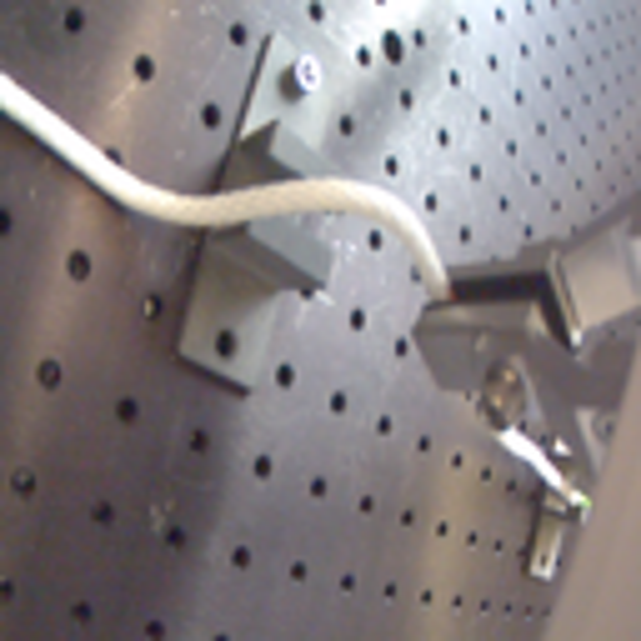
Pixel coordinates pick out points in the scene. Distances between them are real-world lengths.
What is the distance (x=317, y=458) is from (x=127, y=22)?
0.425 feet

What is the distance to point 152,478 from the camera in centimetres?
15.3

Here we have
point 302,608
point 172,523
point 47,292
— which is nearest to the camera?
point 47,292

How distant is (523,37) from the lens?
0.889ft

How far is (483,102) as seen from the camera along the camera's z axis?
24.6 cm

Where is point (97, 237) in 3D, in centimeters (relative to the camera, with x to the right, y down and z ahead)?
(-6.5, -1.9, 14.1)

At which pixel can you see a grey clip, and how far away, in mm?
(252, 277), 168 mm

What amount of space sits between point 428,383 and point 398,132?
0.266 feet

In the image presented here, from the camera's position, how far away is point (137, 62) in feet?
0.507

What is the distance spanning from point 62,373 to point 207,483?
0.176 ft

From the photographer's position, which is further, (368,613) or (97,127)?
(368,613)

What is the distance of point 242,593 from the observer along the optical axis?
172 millimetres

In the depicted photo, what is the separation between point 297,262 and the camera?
5.87 inches

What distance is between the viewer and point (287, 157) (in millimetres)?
146

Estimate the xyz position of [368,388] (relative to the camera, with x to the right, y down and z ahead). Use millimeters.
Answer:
(17, 19, 203)

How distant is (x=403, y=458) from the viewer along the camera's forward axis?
216 millimetres

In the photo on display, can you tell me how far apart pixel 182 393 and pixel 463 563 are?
15.9 cm

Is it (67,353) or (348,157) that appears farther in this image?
(348,157)
